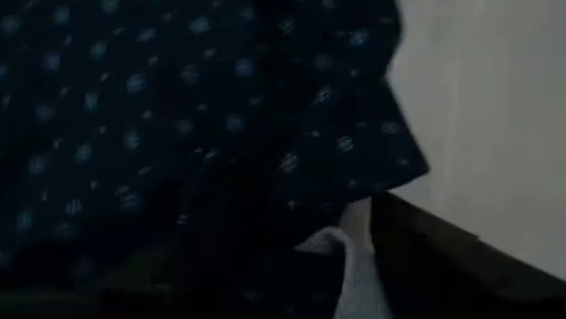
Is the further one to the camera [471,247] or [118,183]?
[118,183]

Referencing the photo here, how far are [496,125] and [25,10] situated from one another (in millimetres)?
169

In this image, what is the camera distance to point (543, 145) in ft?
0.474

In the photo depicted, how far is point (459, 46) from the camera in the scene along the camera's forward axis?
0.486ft

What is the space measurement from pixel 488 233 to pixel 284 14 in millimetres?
101

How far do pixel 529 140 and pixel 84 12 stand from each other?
0.533 feet

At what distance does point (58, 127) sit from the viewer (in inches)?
4.92

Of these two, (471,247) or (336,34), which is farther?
(336,34)

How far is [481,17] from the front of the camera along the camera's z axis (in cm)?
15.1

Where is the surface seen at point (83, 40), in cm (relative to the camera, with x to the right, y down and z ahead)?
(-6.7, -4.0, 13.1)

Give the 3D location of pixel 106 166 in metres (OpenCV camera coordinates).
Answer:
(-0.053, 0.002, 0.119)

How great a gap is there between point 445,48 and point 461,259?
4.02 inches

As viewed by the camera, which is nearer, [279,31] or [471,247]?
[471,247]

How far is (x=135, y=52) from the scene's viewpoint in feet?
0.419

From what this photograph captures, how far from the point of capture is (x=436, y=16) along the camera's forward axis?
150 mm

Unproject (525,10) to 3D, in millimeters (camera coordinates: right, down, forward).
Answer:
(94, -58, 152)

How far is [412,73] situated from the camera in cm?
14.5

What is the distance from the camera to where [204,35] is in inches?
5.02

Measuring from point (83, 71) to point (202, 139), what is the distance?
4.7cm

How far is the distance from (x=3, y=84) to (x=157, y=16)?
0.178ft

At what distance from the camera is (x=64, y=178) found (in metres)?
0.120
